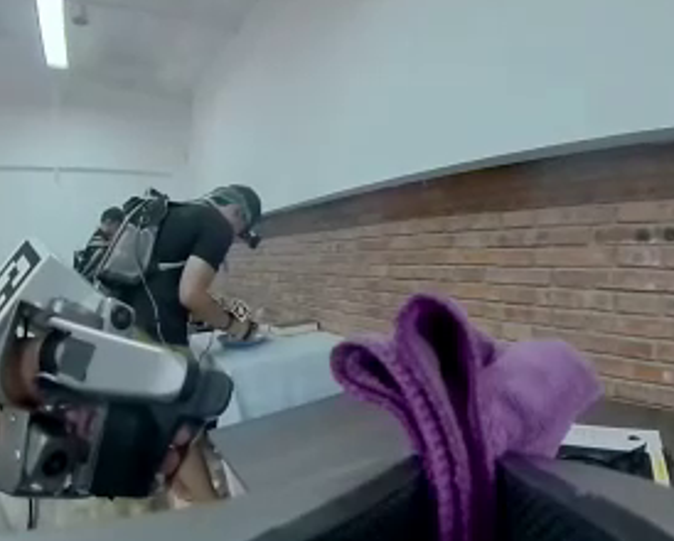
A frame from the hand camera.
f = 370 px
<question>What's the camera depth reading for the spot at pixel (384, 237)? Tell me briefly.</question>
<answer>Looks like 1.58 m.</answer>
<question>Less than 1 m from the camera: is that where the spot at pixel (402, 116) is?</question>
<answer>No.</answer>
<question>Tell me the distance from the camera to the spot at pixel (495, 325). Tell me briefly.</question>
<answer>It's roughly 1.10 m from the lens.</answer>
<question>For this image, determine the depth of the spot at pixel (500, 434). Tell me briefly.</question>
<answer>It's roughly 0.09 m from the lens.</answer>
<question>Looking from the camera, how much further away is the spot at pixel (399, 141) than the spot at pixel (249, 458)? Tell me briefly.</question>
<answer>0.50 m behind.</answer>
